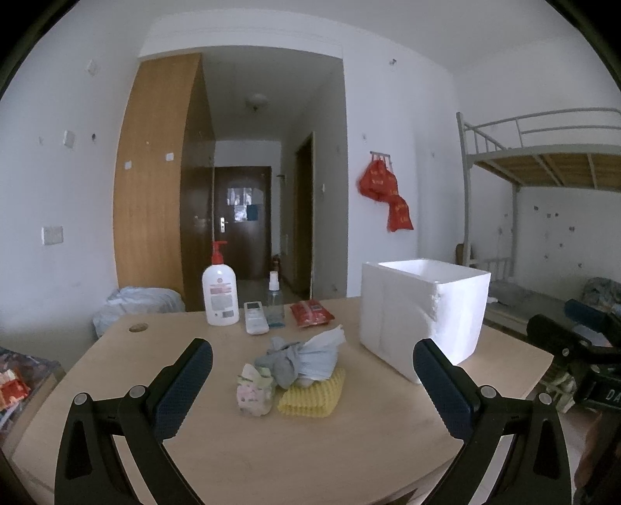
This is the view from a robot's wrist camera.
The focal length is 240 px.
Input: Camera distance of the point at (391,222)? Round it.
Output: 183 centimeters
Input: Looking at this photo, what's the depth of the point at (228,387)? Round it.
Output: 30 centimeters
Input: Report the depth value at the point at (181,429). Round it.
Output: 21 centimeters
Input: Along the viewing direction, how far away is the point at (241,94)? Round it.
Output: 209 centimeters
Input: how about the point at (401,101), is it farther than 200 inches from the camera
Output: no
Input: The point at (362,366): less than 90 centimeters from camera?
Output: yes
